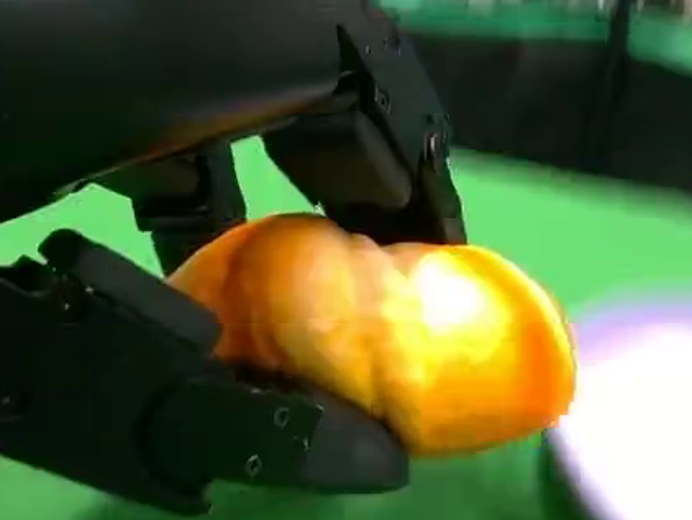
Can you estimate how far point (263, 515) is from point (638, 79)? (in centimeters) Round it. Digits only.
94
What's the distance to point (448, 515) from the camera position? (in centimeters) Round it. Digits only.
18
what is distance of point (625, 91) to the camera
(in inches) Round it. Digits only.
37
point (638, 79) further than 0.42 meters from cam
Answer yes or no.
Yes
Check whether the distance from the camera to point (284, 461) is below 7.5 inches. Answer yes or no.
Yes
